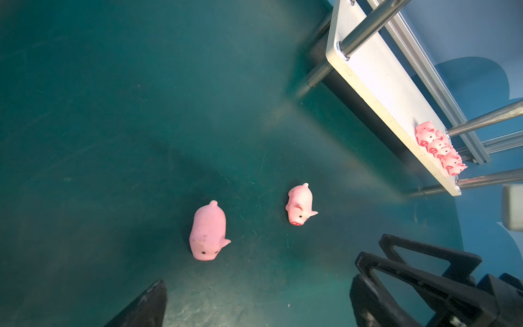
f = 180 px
The axial distance from the jaws to the metal post at (367,27) is 23.1 cm.
The alignment correction needed for the metal post at (367,27) in the gripper's own frame is 14.6 cm to the right and 14.4 cm up.
Looking down the gripper's axis, the fingertips are behind the pink pig at (207,241) by 5.4 cm.
The side-to-side move that centers the gripper on the pink pig at (207,241) is 4.0 cm to the left.
